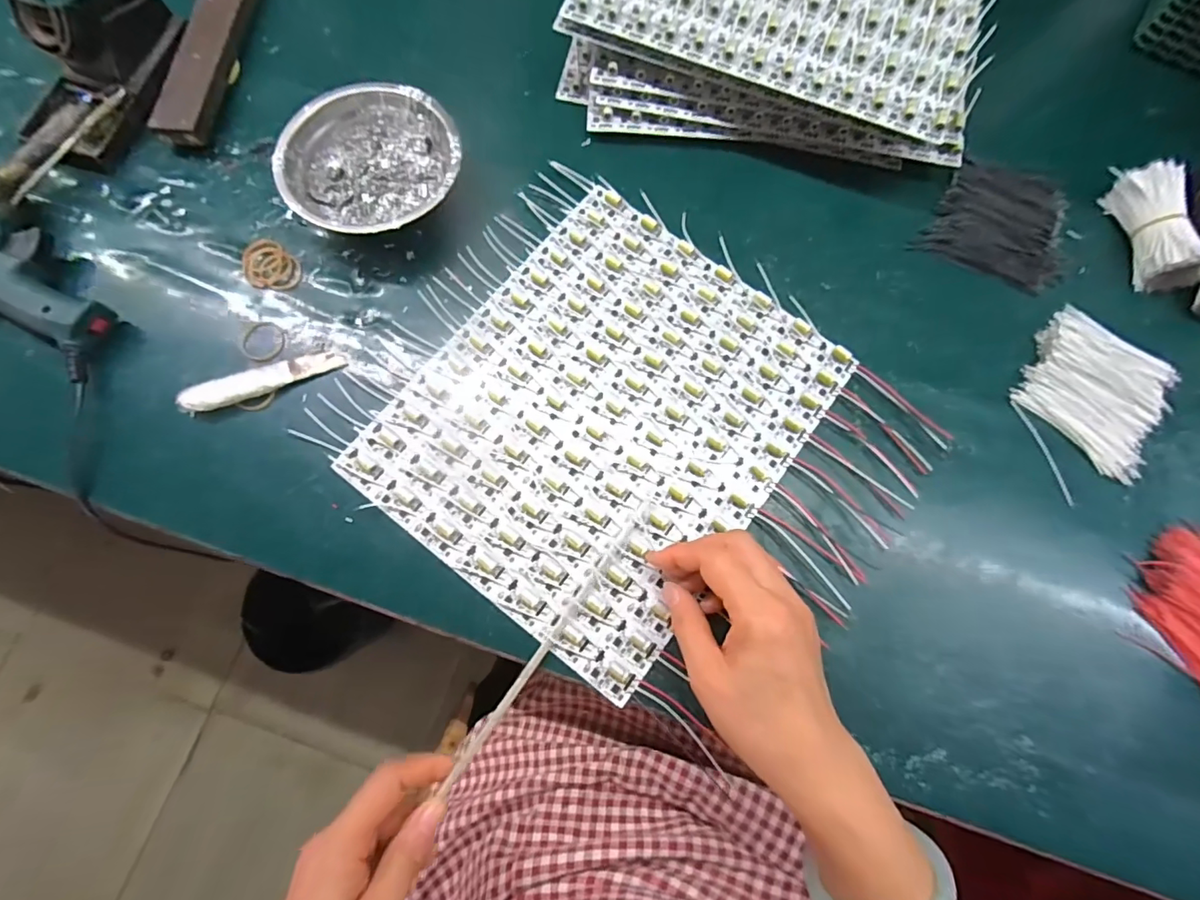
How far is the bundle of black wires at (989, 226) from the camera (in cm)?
40.9
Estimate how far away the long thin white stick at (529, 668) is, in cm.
32.0
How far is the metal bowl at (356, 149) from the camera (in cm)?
38.7
